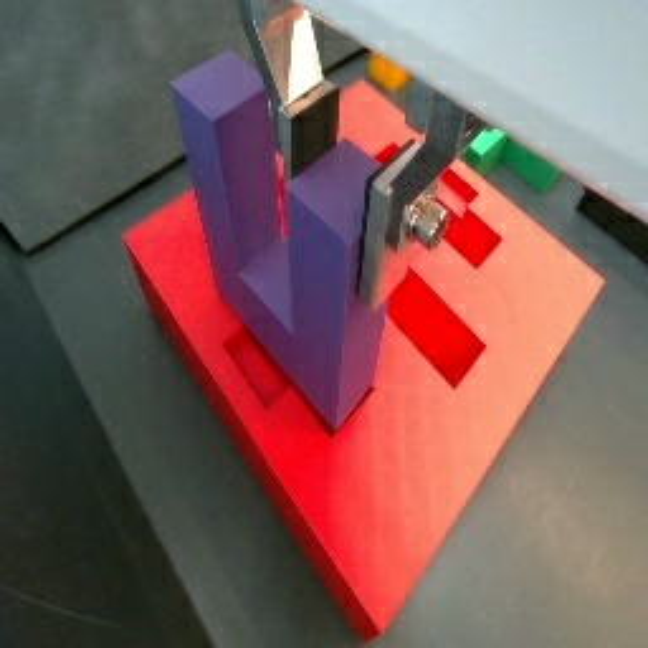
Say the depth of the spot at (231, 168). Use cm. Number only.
17.2

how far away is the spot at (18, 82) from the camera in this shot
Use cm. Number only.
29.9

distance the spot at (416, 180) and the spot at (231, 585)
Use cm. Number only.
19.3

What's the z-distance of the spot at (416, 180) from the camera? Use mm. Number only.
112

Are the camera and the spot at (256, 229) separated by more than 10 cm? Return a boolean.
true

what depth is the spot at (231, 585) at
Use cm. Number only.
22.1

